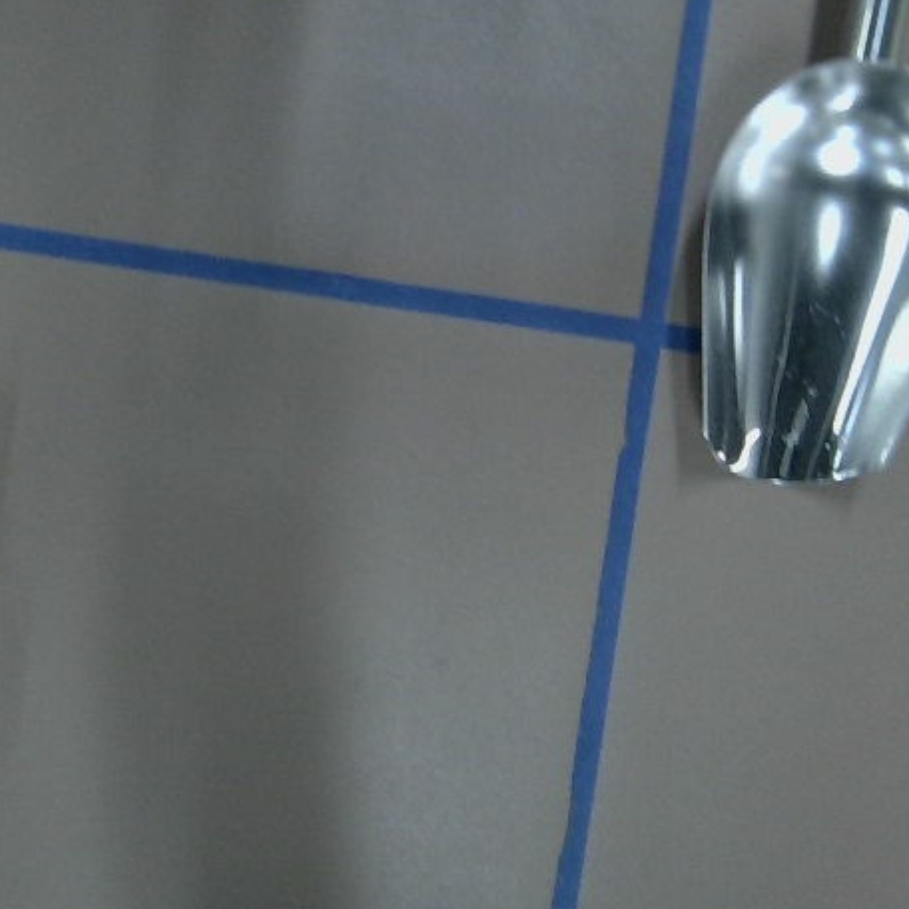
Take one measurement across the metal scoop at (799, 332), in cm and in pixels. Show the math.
True size ≈ 15.3 cm
Opposite edges: (743, 476), (905, 68)
Size in pixels = sqrt((905 - 743)^2 + (476 - 68)^2) = 439 px
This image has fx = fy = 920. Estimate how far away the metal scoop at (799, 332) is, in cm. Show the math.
Depth = focal length * true size / size in pixels = 920 * 15.3 / 439 = 32.1 cm
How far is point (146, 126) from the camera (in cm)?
35.4
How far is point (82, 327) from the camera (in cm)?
35.6
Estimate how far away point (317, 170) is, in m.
0.35
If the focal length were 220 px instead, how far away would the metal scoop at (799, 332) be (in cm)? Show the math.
Depth = focal length * true size / size in pixels = 220 * 15.3 / 439 = 7.7 cm
